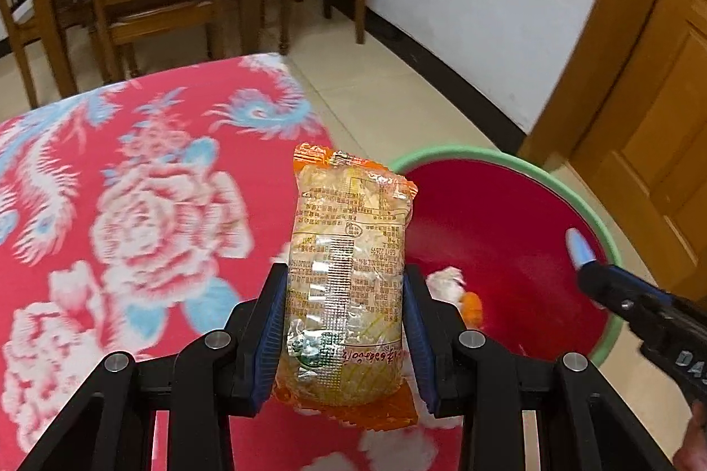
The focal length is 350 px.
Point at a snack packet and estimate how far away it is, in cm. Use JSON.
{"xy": [342, 351], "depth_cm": 9.7}
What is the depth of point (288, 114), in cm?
29.8
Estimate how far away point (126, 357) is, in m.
0.064
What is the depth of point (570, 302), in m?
0.289
